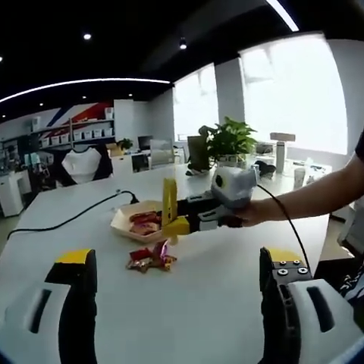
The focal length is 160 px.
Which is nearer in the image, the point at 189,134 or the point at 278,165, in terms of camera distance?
the point at 278,165

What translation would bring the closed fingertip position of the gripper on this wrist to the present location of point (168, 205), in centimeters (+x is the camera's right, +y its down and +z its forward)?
(-1.7, -1.0, 13.6)

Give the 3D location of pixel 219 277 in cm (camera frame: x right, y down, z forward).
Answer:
(6.8, 17.1, 24.2)

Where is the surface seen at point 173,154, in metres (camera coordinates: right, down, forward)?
(-0.166, -0.530, 3.027)

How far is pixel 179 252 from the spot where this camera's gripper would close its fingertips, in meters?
0.222

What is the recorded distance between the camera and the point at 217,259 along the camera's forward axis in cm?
29.0

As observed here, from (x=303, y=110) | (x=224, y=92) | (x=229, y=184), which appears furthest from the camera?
(x=224, y=92)

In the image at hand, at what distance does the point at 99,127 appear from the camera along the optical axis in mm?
4278

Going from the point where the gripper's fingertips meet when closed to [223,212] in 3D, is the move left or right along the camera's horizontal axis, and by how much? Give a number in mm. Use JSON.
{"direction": "right", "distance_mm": 79}

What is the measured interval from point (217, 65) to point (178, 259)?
3.351m

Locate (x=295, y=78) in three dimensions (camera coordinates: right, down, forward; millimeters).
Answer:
(1644, -1479, 1486)

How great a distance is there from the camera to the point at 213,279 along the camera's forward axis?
24.0 centimetres

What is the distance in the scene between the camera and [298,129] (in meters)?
1.743

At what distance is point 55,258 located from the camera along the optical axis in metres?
0.256

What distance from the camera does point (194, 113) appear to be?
3.473 meters

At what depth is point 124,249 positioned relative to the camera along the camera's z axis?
1.071 feet

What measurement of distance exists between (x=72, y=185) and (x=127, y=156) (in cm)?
187.7

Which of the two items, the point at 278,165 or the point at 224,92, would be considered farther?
the point at 224,92

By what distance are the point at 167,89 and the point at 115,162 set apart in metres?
2.841

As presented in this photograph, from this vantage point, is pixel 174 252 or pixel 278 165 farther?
pixel 278 165

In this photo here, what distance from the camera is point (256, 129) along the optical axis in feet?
7.621

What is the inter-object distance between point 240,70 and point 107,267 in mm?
3071

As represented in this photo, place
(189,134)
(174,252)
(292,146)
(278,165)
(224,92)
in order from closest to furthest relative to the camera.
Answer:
(174,252) → (278,165) → (292,146) → (224,92) → (189,134)

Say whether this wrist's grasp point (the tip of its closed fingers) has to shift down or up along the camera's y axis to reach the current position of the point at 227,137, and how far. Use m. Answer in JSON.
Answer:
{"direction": "up", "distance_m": 0.308}

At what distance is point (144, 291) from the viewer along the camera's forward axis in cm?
21.8

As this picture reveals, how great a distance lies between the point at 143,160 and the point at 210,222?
2.776 m

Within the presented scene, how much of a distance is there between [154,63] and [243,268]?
395.9 centimetres
